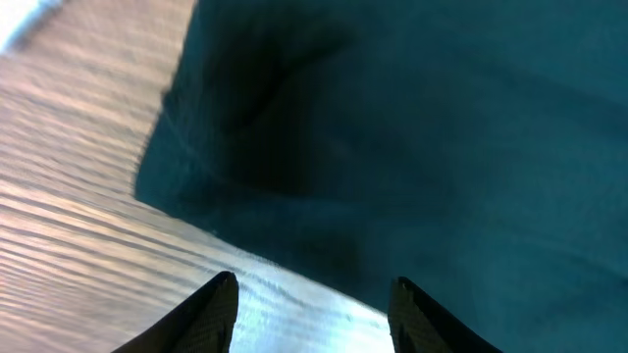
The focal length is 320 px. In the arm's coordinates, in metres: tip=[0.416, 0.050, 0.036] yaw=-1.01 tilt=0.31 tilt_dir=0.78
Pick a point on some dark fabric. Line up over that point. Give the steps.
Dark fabric: at (389, 141)
Going straight down, the gripper lands at: (319, 241)
Gap right in the image ≈ 0.027 m
Gap up in the image ≈ 0.043 m
Image right, in the arm's axes = (cos(yaw), sin(yaw)) = (cos(-1.01), sin(-1.01)) = (0.532, -0.847)
Image up, in the arm's axes = (-sin(yaw), cos(yaw)) = (0.847, 0.532)
Move = gap right × image right + gap up × image up = 0.027 × (0.532, -0.847) + 0.043 × (0.847, 0.532) = (0.051, 0.000) m
New position = tip + move = (0.416, 0.050) + (0.051, 0.000) = (0.467, 0.050) m
Distance to move = √(0.051² + 0.000²) = 0.051 m
Lined up already (within 0.02 m)? 0.051 ≥ 0.02, so no
